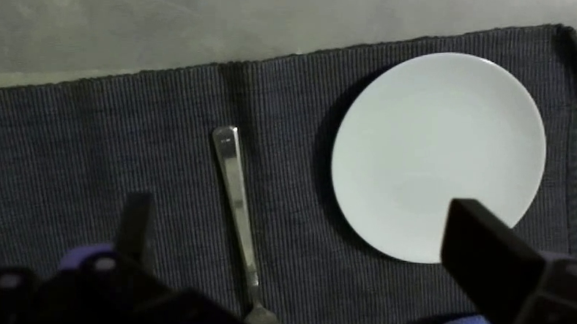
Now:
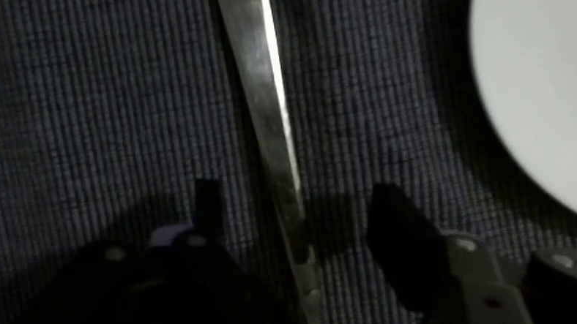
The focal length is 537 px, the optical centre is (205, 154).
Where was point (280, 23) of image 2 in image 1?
[244, 155]
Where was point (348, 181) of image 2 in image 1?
[274, 231]
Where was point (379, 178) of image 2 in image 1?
[289, 231]
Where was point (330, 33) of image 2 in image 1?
[268, 161]
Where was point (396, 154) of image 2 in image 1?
[297, 220]
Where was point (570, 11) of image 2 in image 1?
[376, 157]
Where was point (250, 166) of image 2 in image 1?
[227, 223]
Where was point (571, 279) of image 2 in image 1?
on the gripper
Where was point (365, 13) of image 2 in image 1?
[284, 153]
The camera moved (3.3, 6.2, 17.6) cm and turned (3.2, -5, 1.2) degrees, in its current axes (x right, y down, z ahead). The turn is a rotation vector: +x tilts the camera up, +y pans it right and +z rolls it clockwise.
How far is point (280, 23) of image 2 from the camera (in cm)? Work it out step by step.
Same point in image 1: (244, 155)
Lens distortion: small
Without the rotation = (244, 155) rotated by (-3.2, 5, -1.2) degrees = (292, 184)
Parallax in y = 184 - 23 = 161 px
Pixels from centre = 184 - 154 = 30 px
Depth = (focal length * move down - pixels from centre * move ahead) / parallax = (537 * 6.2 - 30 * 17.6) / 161 = (3329.4 - 528) / 161 = 2801.4 / 161 = 17.4 cm
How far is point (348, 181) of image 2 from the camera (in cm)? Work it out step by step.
Same point in image 1: (274, 231)
Lens distortion: small
Without the rotation = (274, 231) rotated by (-3.2, 5, -1.2) degrees = (325, 261)
Parallax in y = 261 - 181 = 80 px
Pixels from centre = 261 - 154 = 107 px
Depth = (focal length * move down - pixels from centre * move ahead) / parallax = (537 * 6.2 - 107 * 17.6) / 80 = (3329.4 - 1883.2) / 80 = 1446.2 / 80 = 18.1 cm
